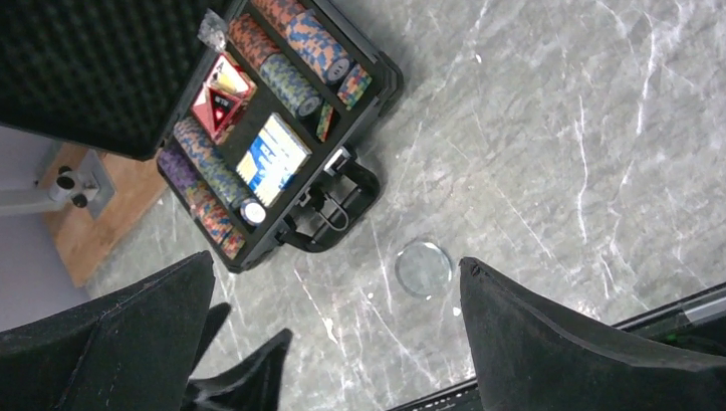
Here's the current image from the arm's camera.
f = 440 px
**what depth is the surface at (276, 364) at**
Approximately 37.5 cm.

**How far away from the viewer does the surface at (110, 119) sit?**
Approximately 56.5 cm.

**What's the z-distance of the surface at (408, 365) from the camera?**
Approximately 52.0 cm.

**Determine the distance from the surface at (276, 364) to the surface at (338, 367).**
Approximately 21.6 cm.

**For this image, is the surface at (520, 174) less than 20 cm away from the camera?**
No.

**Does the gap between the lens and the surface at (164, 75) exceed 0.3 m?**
Yes.

